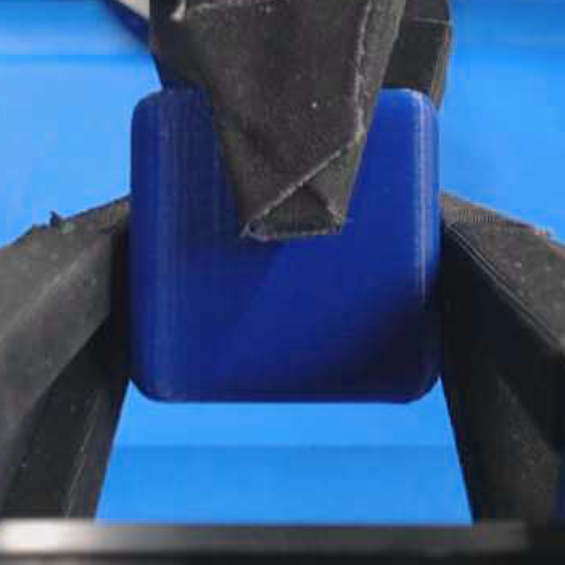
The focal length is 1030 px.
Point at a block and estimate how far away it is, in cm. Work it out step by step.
Position in the image: (316, 319)
Opposite edges: (131, 245), (438, 245)
Apparent span = 438 - 131 = 307 px
True span ≈ 4.1 cm
Depth = focal length · true span / apparent span = 1030 · 4.1 / 307 = 13.8 cm
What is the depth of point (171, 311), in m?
0.14
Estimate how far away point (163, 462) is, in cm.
42.9
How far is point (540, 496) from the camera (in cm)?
12.0
